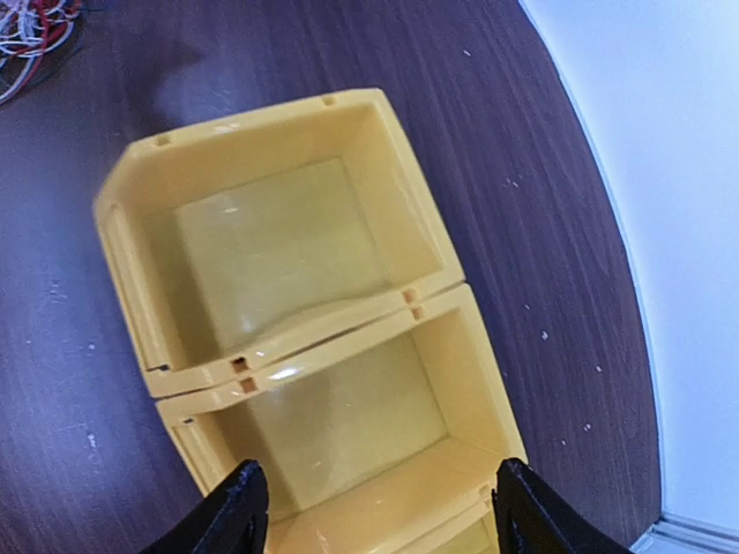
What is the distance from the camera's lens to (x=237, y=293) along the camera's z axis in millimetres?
237

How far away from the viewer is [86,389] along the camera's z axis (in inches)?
7.69

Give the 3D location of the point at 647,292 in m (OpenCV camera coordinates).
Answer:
(0.317, 0.021, 0.381)

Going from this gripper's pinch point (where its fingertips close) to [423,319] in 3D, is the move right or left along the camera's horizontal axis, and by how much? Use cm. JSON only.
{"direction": "right", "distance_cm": 2.2}

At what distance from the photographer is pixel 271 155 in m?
0.221

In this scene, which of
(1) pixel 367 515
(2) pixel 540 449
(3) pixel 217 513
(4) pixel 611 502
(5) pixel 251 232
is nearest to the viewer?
(3) pixel 217 513

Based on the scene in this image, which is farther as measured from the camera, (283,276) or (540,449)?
(540,449)

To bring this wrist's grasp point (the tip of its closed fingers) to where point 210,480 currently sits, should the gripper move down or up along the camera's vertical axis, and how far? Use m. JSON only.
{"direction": "down", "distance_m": 0.057}

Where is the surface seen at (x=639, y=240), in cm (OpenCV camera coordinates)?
(30.4, -3.9, 38.0)

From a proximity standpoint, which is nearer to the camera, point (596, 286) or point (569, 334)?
point (569, 334)

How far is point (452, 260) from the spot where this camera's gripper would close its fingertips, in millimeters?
134

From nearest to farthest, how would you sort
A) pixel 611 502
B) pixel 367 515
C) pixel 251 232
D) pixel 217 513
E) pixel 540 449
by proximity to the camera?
pixel 217 513 → pixel 367 515 → pixel 251 232 → pixel 540 449 → pixel 611 502

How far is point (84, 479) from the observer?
0.601ft

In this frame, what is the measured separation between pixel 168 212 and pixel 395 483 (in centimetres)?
23.0

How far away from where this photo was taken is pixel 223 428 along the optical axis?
0.727 feet

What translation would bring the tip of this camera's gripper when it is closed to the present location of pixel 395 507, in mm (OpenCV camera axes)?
(10, 83, 112)

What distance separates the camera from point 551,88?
0.377 metres

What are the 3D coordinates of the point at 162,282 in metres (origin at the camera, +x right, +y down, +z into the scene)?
(-0.134, 0.005, 0.222)

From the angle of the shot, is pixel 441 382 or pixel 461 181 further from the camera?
pixel 461 181

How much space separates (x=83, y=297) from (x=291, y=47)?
0.244 meters

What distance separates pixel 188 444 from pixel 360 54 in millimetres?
315

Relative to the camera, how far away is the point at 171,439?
0.210m

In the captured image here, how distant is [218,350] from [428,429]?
0.512 feet

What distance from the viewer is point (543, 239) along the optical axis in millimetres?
333

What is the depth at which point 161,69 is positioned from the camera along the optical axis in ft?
0.783

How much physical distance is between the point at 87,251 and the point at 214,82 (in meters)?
0.152

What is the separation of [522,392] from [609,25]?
1.341ft
